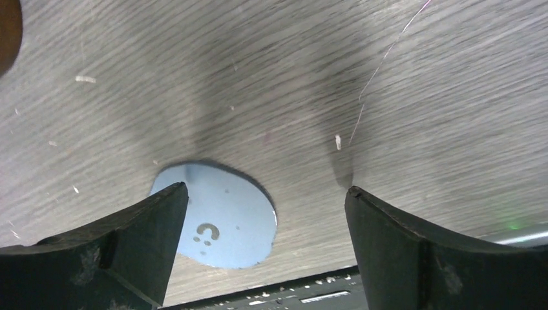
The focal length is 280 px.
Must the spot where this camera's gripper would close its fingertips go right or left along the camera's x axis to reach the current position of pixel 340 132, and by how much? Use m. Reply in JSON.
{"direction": "right", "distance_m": 0.037}

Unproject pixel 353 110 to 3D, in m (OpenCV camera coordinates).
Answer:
(0.038, -0.022, 0.129)

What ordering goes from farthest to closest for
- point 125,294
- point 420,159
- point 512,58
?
point 420,159
point 512,58
point 125,294

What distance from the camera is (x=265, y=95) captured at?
129 millimetres

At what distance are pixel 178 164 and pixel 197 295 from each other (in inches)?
5.11

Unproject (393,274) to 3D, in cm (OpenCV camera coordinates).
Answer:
(4.1, 3.9, 9.4)

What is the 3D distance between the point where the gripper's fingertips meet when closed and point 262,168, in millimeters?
13

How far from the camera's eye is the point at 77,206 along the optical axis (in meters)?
0.179

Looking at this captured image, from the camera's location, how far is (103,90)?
133 mm

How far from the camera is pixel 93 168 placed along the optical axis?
16.0 centimetres

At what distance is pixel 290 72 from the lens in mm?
122

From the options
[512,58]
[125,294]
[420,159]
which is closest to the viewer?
[125,294]

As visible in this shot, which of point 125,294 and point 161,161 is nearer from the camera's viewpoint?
point 125,294

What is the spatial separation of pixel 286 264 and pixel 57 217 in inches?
6.26

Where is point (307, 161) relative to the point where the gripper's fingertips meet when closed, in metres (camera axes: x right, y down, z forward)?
(0.022, -0.016, -0.003)

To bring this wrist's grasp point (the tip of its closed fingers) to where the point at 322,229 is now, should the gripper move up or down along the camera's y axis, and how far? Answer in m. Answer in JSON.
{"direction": "down", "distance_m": 0.026}

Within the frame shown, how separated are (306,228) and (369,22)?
118mm

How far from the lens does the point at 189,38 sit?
11.7cm

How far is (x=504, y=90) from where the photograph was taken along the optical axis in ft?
0.389

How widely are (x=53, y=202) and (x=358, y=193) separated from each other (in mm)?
188

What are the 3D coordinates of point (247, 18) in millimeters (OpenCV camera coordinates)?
(-9, -56, 111)

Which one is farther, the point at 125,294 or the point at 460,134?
the point at 460,134

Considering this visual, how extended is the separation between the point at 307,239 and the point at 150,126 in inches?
4.52

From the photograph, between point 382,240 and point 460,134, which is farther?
point 460,134

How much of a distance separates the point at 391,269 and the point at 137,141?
132 mm

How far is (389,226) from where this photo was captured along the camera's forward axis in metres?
0.096

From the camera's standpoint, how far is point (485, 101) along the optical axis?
0.399 ft
